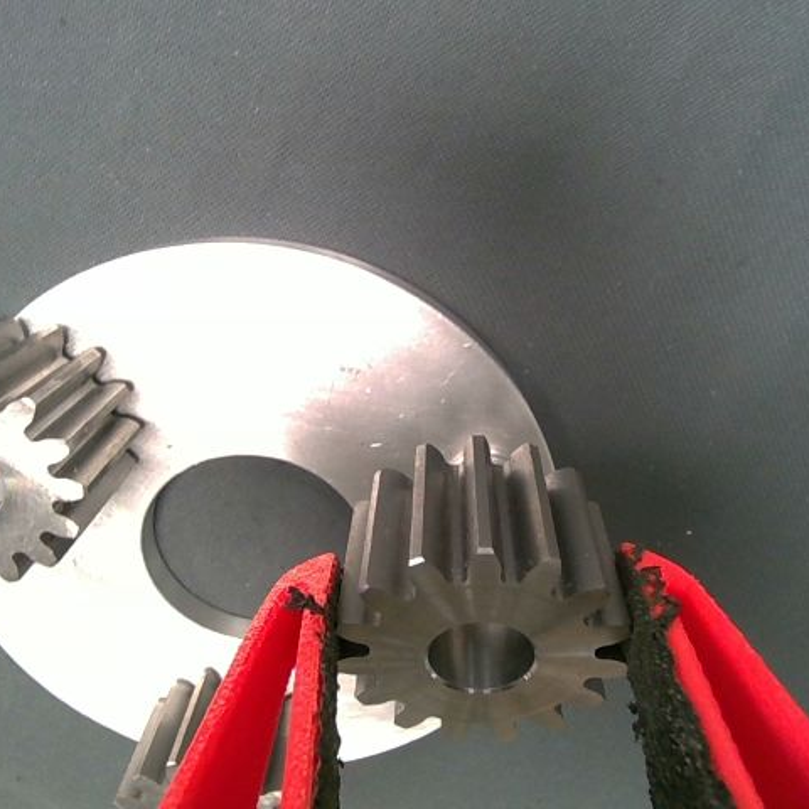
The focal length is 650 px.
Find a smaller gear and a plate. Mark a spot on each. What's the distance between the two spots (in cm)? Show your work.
Smaller gear: at (481, 614), depth ~ 8.4 cm
Plate: at (295, 369), depth ~ 12.9 cm
Difference across the image ~ 4.7 cm
Depth difference = 12.9 - 8.4 = 4.5 cm
Straight-line distance = sqrt(difference across the image**2 + depth difference**2) = sqrt(4.7**2 + 4.5**2) = 6.5 cm
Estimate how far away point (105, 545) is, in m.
0.14
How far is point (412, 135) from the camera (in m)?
0.12
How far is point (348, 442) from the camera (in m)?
0.14
